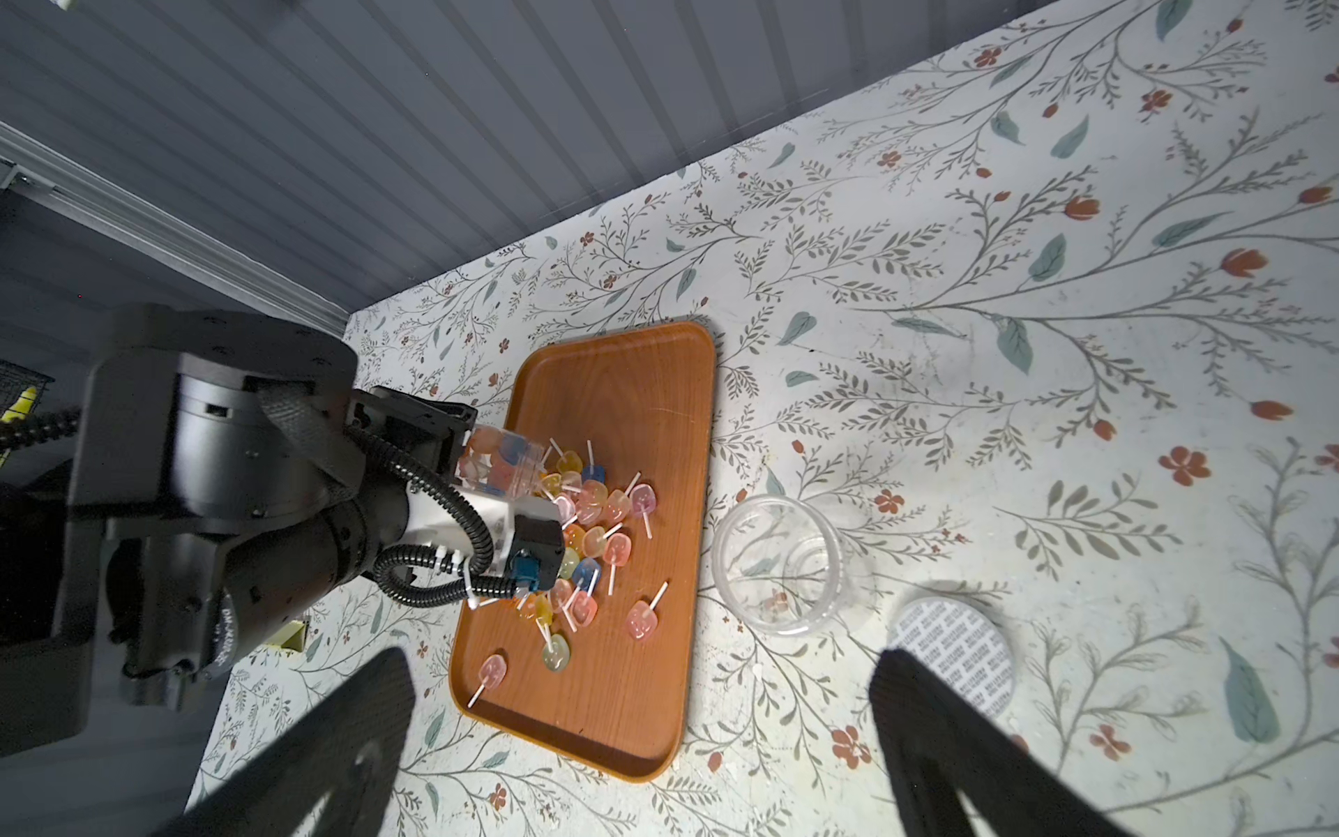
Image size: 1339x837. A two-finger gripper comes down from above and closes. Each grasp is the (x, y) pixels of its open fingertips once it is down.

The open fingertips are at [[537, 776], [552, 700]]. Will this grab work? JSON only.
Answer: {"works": true}

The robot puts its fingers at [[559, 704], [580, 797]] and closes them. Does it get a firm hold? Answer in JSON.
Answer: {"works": true}

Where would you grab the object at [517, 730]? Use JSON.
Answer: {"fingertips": [[548, 764], [554, 716]]}

